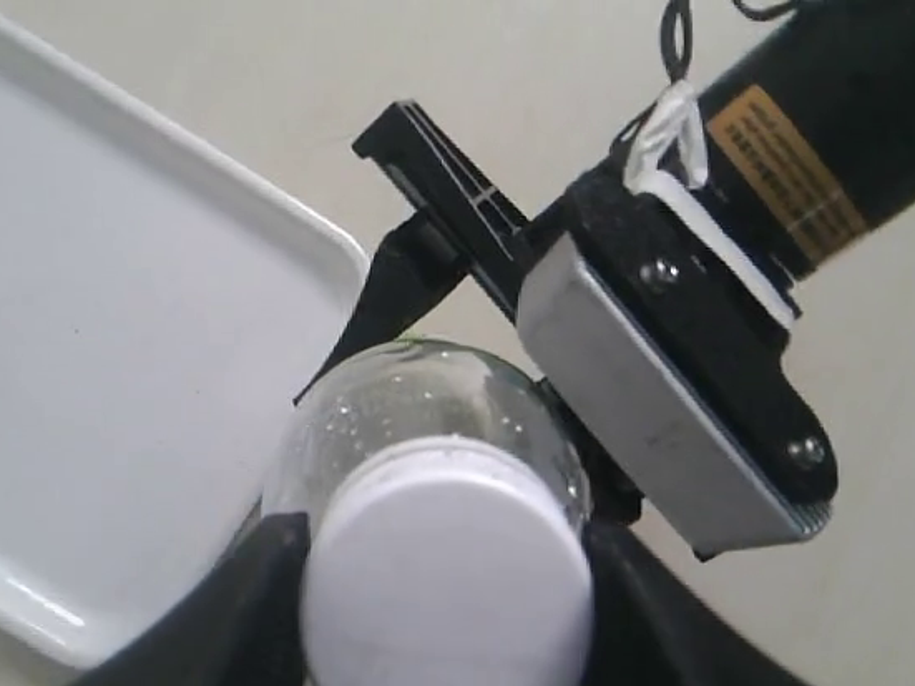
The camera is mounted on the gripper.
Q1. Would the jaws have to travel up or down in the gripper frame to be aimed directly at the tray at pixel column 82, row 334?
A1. Move down.

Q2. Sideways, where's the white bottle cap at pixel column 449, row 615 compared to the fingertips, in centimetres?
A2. It's 0.1 cm to the left.

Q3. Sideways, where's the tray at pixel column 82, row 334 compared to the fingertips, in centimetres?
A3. It's 14.5 cm to the left.

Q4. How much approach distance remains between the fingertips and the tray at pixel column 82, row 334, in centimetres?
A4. Estimated 20.9 cm.

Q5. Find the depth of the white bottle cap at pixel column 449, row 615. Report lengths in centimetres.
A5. I'd say 9.9 cm.

